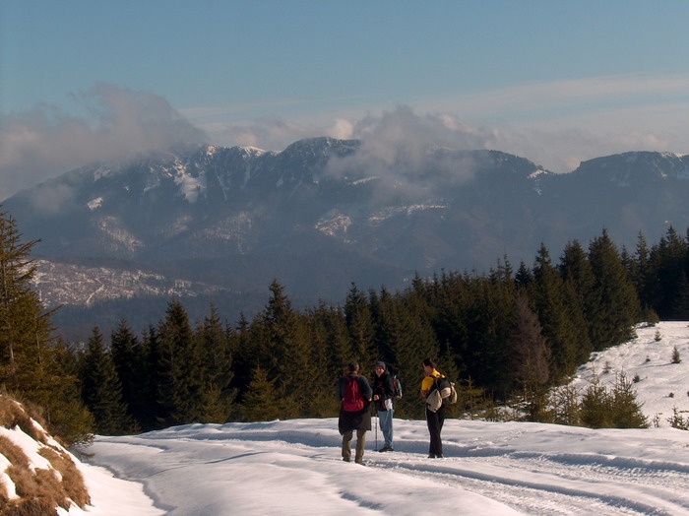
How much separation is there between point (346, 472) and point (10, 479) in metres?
6.02

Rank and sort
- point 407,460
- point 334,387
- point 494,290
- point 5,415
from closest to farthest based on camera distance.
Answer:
point 5,415 → point 407,460 → point 334,387 → point 494,290

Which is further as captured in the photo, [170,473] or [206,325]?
[206,325]

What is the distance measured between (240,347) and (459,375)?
62.4 feet

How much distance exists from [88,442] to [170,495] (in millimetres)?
13398

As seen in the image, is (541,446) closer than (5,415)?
No

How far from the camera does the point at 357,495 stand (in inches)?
518

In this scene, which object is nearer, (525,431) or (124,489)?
(124,489)

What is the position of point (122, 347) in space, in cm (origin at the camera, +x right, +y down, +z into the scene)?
(-1681, 675, 6191)

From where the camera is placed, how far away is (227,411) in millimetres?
52969

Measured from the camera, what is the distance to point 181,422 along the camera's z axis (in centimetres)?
5462

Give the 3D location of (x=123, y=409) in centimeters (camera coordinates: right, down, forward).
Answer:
(-1524, 1042, 5638)

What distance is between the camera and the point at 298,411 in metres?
45.2

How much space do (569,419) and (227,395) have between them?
35721mm

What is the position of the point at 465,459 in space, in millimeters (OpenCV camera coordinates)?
(2584, 4314, 17516)

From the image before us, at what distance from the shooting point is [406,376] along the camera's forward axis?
6538 cm

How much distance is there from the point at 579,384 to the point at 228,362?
25855 mm

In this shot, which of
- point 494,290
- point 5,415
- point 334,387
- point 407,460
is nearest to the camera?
point 5,415

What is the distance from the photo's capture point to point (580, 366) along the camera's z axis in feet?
229

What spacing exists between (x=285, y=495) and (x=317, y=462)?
12.8 feet

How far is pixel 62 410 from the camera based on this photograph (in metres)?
30.1

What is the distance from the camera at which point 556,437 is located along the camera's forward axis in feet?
61.3

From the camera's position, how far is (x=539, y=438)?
61.7ft
